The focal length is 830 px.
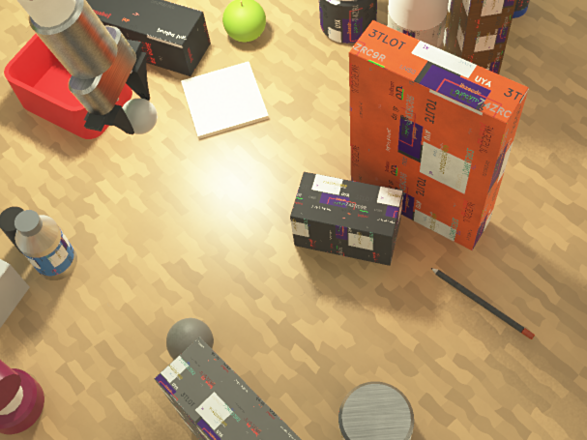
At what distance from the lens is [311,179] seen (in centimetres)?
103.1

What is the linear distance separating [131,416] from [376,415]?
29.2cm

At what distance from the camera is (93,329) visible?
1045 mm

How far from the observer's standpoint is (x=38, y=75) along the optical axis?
123.1 cm

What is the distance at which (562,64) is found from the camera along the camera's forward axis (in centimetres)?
118.9

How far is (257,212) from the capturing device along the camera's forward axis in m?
1.11

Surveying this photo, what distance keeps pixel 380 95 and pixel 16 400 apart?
1.779 ft

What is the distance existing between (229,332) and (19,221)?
287 millimetres

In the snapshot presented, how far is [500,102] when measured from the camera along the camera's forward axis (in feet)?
2.69

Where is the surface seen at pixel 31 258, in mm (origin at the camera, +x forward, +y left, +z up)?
(1025, 325, -48)

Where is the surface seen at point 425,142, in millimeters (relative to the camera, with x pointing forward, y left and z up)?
(919, -147, 86)

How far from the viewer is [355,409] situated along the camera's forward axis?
93.9cm

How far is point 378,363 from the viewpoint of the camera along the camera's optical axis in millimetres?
999
